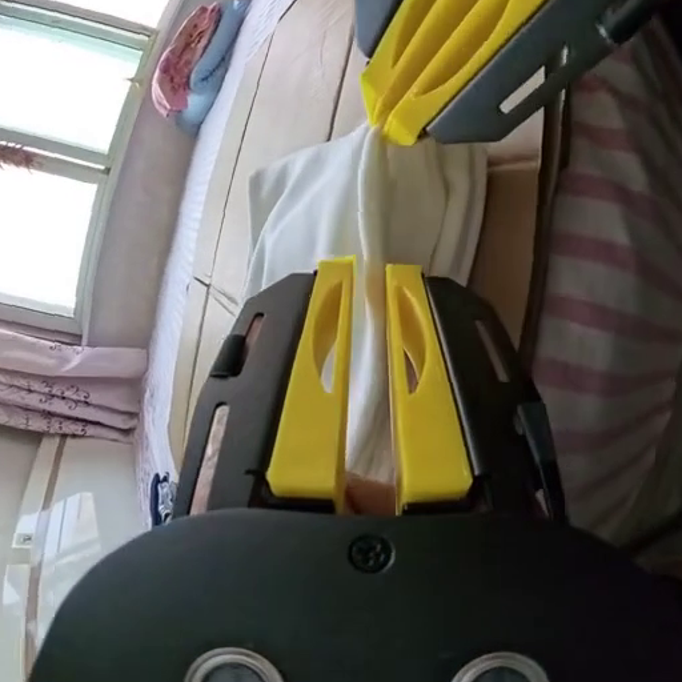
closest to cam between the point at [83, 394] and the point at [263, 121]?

the point at [263, 121]

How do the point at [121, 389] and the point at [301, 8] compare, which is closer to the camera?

the point at [301, 8]

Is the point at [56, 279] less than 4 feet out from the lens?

nope

